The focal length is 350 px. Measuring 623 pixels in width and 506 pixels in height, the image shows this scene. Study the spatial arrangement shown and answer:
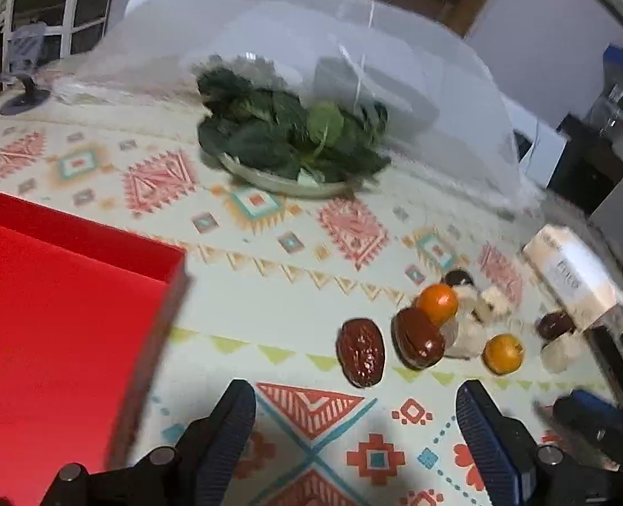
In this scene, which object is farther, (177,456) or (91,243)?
(91,243)

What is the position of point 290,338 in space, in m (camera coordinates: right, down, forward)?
(-0.014, 0.054, 0.215)

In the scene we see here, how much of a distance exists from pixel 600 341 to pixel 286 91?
46.3 cm

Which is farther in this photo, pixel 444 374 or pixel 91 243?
pixel 444 374

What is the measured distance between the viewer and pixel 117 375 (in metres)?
0.161

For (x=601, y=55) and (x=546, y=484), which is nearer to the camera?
(x=546, y=484)

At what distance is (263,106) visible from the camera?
30.8 centimetres

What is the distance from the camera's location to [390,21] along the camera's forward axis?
42.0 cm

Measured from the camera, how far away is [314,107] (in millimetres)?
320

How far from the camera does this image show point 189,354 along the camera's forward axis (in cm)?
18.7

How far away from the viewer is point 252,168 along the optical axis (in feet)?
0.970

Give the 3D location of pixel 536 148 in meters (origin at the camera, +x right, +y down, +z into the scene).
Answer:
(0.679, -0.347, 0.877)

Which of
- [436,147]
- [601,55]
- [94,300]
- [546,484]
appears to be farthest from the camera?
[601,55]

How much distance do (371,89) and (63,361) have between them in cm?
49.6

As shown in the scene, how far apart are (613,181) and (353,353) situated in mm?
1762

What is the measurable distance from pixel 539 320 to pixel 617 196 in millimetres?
2073

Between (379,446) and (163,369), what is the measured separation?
0.133 metres

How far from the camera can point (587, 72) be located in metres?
1.083

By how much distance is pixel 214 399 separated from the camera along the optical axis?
17.2 cm

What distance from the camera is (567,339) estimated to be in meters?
0.258

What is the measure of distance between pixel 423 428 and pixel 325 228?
7.19 inches

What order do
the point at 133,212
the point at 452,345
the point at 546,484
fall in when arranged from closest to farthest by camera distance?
the point at 546,484 → the point at 452,345 → the point at 133,212

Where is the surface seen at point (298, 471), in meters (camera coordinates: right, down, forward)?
(-0.010, 0.113, 0.156)
